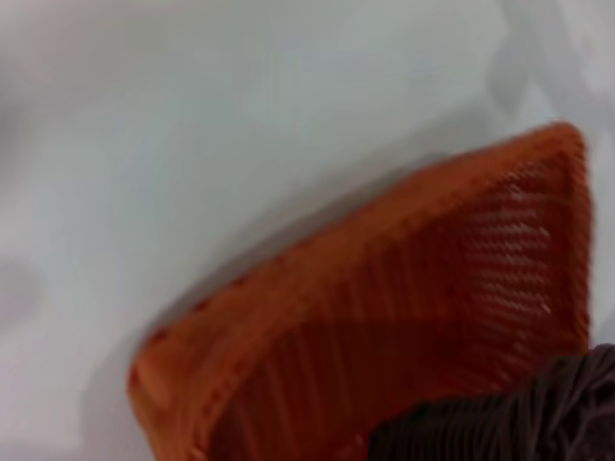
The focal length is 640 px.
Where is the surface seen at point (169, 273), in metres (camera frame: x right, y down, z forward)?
(-0.061, 0.019, 0.281)

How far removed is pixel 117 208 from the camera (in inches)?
10.32

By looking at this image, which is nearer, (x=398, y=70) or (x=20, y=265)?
(x=20, y=265)

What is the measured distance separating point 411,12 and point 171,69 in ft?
0.499

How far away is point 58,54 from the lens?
0.788 feet

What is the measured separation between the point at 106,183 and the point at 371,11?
6.61 inches

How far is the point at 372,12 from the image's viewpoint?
1.106 feet

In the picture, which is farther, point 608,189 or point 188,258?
point 608,189

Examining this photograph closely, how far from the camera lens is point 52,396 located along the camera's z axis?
257 mm

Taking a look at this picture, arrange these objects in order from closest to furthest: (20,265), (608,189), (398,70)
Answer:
(20,265), (398,70), (608,189)

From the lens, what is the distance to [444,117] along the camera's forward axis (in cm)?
39.0

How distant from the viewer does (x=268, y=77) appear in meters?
0.302

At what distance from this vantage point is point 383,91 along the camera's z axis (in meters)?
0.352

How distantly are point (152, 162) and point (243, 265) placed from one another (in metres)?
0.068

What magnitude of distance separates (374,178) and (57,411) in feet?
0.648

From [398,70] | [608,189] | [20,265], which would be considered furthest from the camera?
[608,189]

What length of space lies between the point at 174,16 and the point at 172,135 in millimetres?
48

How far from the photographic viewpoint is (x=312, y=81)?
1.046 ft

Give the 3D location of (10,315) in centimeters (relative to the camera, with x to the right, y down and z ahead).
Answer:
(-11.1, 3.2, 24.1)

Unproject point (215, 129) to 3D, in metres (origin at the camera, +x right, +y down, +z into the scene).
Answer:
(-0.041, -0.045, 0.287)

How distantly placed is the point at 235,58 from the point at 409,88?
11.8 centimetres

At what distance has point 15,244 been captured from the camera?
239mm

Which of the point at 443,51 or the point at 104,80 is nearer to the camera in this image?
the point at 104,80
